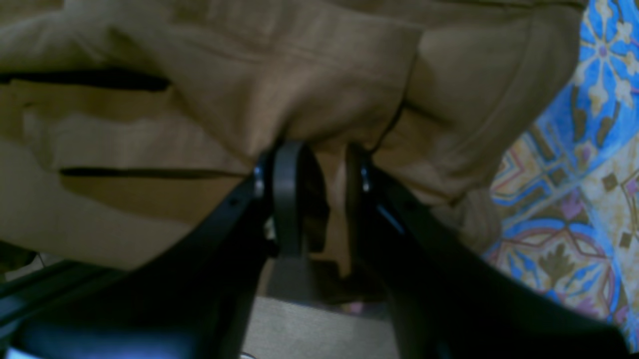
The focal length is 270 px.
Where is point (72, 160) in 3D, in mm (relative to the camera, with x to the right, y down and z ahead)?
(-105, -8, 115)

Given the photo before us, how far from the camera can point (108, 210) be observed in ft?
0.389

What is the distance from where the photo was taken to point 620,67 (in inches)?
5.09

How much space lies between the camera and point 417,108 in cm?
10.9

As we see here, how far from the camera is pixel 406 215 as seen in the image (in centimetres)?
7.6

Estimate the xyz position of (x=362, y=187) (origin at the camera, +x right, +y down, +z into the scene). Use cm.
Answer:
(1.5, 0.3, 9.4)

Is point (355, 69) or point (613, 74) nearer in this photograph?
point (355, 69)

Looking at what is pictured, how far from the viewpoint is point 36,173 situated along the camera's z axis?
0.382 ft

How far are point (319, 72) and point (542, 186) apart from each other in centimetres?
12.1

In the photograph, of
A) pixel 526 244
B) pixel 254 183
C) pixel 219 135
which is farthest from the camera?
pixel 526 244

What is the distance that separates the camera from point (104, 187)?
4.64 inches

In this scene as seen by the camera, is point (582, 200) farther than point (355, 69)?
Yes

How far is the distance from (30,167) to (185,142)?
69mm

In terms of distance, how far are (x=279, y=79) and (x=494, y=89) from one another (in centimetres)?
8.4

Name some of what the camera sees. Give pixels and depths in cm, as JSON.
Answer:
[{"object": "t-shirt", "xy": [249, 75], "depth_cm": 10.8}, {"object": "table", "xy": [574, 199], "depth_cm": 13.3}]

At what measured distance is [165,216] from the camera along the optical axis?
0.119 metres

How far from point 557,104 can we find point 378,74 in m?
0.096

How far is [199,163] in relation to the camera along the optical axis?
0.116 m
